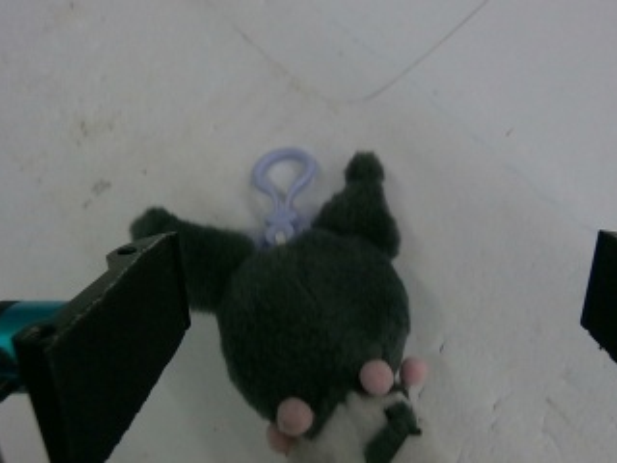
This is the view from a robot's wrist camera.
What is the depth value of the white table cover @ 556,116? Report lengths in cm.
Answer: 18.0
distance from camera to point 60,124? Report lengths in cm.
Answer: 21.0
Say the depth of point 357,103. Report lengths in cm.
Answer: 19.4
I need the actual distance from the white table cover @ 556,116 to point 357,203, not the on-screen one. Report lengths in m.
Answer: 0.107
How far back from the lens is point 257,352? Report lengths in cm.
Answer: 11.8
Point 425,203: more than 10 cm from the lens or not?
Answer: Yes.
